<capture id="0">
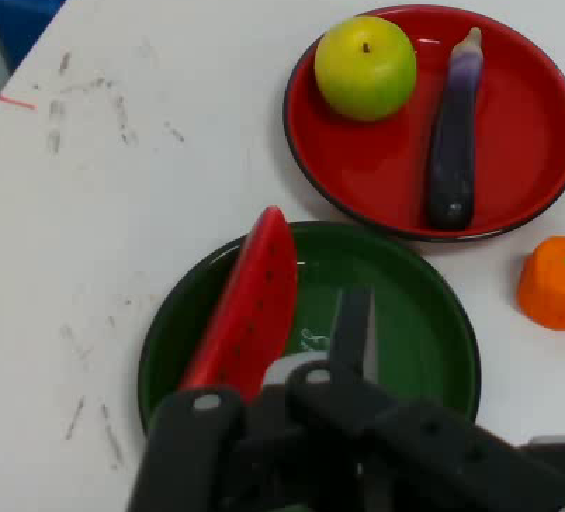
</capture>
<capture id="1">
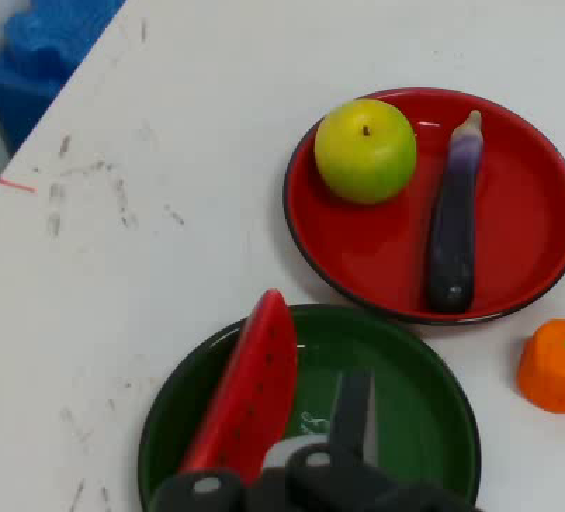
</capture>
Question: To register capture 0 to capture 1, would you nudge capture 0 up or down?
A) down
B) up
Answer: A) down

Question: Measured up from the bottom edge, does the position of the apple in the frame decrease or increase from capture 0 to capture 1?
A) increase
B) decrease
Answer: B) decrease

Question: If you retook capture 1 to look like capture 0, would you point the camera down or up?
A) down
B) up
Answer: A) down

